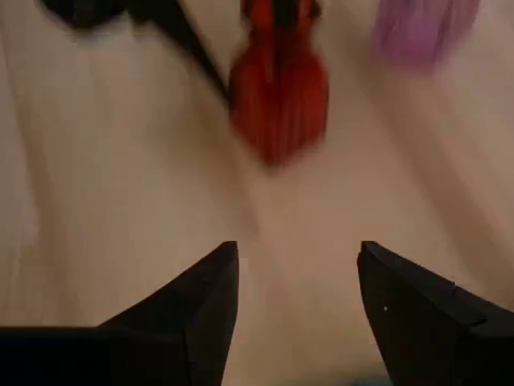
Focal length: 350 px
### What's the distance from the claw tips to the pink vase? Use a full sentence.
Measured at the fingertips, my distance to the pink vase is 7.9 inches.

